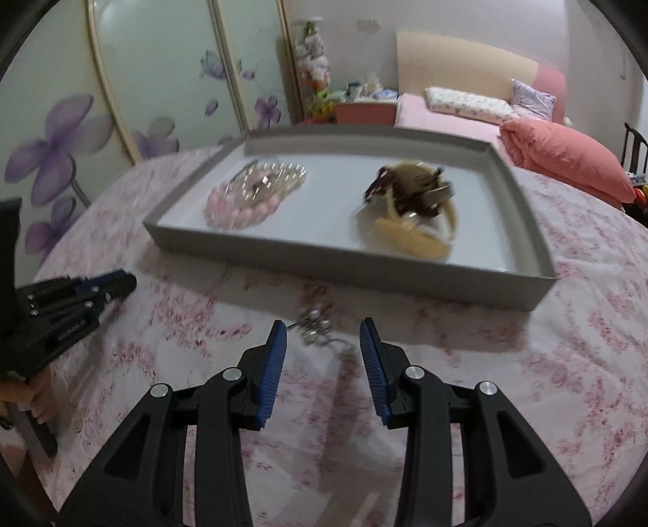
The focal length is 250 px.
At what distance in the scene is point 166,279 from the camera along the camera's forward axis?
0.603 feet

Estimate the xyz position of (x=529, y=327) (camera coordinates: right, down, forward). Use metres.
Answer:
(0.132, 0.041, 0.116)

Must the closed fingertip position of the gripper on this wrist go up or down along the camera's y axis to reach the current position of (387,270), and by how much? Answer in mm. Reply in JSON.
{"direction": "up", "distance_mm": 32}

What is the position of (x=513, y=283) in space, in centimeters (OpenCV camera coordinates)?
(10.5, 1.1, 10.9)

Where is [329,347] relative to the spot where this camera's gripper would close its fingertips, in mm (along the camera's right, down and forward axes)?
(2, 10, 3)

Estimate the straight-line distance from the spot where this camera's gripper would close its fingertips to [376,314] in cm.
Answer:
3.3

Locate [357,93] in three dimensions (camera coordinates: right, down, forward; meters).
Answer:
(0.250, -1.281, 1.557)

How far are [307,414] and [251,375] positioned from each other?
56 mm

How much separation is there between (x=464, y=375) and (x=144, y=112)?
4.090ft

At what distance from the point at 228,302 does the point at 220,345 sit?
32 millimetres

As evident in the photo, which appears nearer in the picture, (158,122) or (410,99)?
(158,122)

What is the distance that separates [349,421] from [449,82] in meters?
2.135

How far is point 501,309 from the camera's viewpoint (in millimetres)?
128

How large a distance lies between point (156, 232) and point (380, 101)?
5.864 ft

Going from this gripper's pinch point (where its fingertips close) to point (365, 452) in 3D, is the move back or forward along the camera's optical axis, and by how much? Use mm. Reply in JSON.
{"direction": "back", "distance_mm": 37}

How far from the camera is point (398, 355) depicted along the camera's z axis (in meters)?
0.082

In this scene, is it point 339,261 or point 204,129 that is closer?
point 339,261

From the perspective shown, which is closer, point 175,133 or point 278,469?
point 278,469

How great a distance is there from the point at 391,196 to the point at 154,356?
20.5 cm

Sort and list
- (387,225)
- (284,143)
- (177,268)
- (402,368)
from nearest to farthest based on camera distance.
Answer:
(402,368) < (387,225) < (177,268) < (284,143)

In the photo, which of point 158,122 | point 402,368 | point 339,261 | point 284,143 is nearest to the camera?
point 402,368

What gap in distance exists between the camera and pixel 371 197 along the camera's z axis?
19.2cm

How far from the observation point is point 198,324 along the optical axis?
151 mm

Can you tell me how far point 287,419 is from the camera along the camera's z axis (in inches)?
4.24

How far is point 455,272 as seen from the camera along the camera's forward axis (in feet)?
0.386

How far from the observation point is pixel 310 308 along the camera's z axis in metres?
0.151

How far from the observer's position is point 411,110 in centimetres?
130.1
